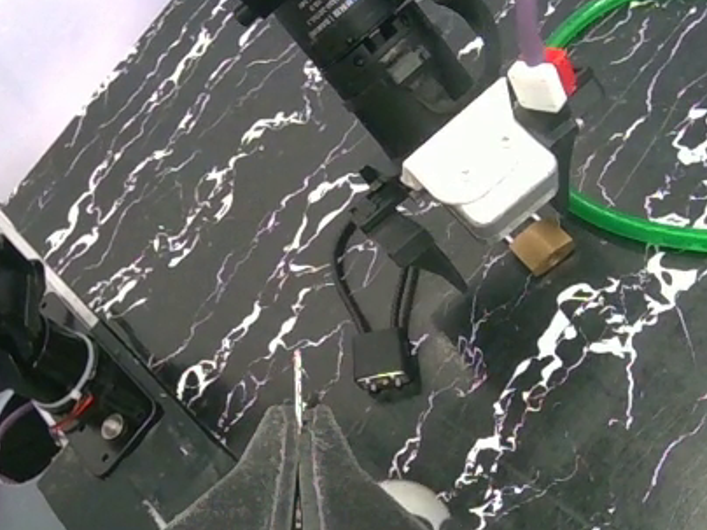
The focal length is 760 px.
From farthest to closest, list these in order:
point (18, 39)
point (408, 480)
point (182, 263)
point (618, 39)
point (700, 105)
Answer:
point (18, 39), point (182, 263), point (618, 39), point (700, 105), point (408, 480)

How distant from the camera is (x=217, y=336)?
554 millimetres

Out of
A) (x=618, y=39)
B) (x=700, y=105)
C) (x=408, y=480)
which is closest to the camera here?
(x=408, y=480)

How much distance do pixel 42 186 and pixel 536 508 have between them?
1.926 ft

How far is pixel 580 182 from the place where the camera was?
48.4cm

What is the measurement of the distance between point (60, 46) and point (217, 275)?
377 millimetres

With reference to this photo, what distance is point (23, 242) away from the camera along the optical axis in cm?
73.6

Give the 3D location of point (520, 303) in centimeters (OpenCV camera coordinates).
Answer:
(9.9, 2.4, 46.0)

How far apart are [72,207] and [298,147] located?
0.25 metres

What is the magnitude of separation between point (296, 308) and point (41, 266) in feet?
0.62

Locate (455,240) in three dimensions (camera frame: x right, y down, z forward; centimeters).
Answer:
(6.6, -1.5, 50.4)

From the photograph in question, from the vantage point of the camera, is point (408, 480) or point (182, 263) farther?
point (182, 263)

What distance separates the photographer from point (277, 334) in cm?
53.1

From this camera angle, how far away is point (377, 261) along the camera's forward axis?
0.52 metres

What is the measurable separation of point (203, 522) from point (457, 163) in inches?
9.65

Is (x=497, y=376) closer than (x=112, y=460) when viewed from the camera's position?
Yes

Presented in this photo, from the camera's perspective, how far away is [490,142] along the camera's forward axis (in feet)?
1.02

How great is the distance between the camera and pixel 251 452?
113 millimetres

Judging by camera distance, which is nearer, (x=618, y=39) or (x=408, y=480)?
(x=408, y=480)

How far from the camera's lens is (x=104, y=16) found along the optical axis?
32.11 inches

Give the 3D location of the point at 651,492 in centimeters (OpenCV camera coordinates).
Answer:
(14.8, 11.3, 37.7)

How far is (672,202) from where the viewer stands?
0.45m

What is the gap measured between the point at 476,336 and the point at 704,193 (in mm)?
151
